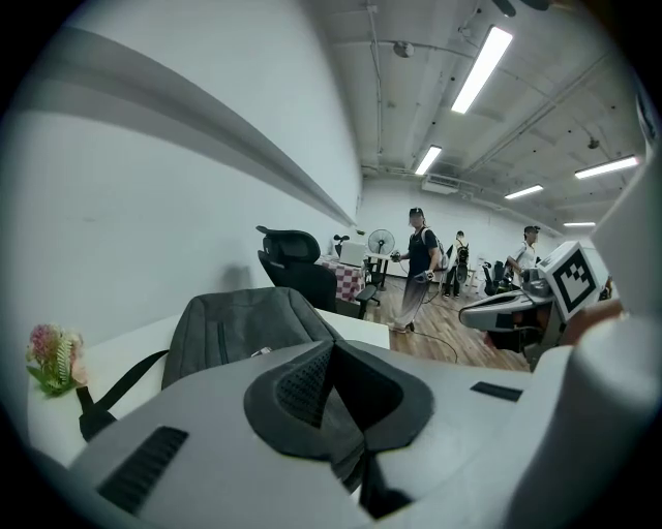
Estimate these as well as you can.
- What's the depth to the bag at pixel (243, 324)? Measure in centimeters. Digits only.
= 31.0
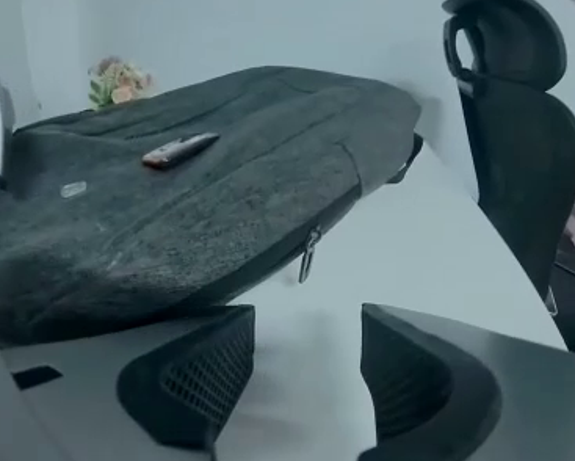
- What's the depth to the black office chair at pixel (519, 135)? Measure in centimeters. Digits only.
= 24.6
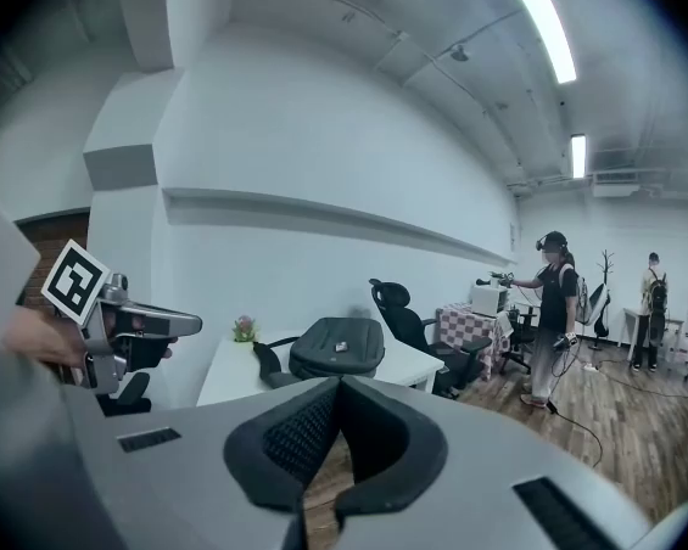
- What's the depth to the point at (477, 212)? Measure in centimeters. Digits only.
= 210.8
